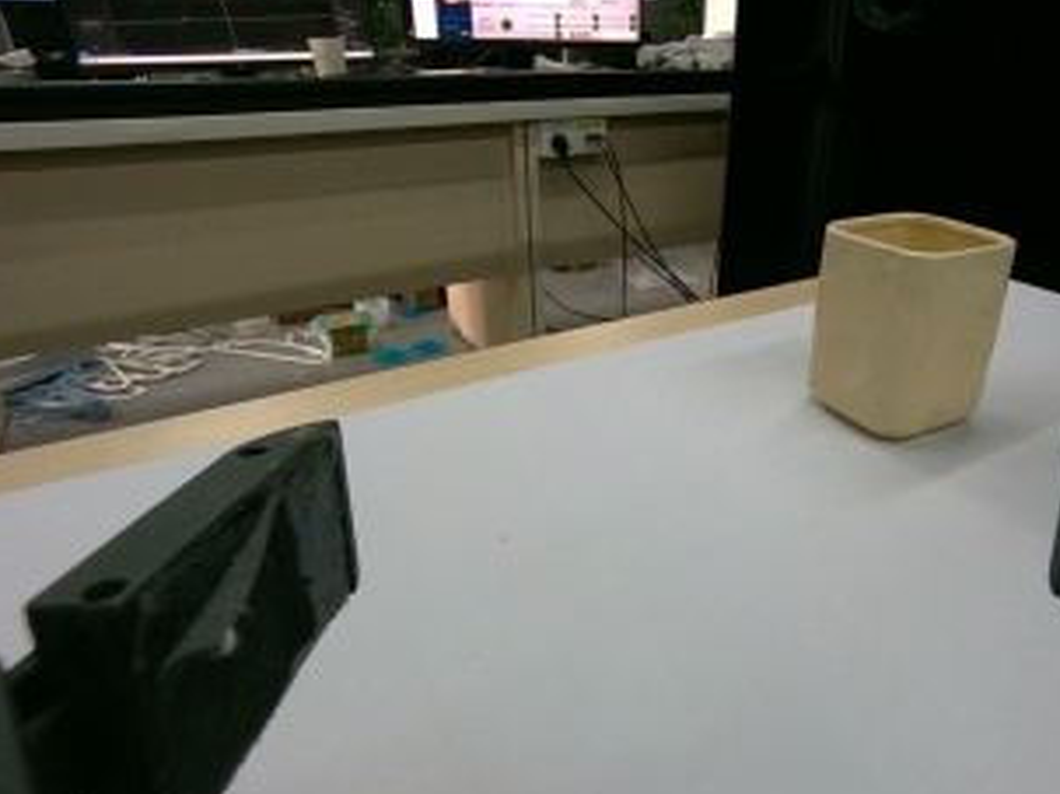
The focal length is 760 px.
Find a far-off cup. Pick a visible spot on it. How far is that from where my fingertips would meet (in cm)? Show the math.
Where the fingertips would meet: pixel (708, 448), depth ≈ 11.4 cm
Far-off cup: pixel (907, 323), depth ≈ 39.5 cm
Ahead = object depth - fingertip depth = 39.5 - 11.4 = 28.1 cm
Right of the fingertips ≈ 12.8 cm
Down from the fingertips ≈ -4.6 cm
Straight-line distance = sqrt(ahead^2 + right^2 + down^2) = sqrt(28.1^2 + 12.8^2 + (-4.6)^2) = 31.2 cm
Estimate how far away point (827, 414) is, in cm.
46.1
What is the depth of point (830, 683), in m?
0.271
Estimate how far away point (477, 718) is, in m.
0.254
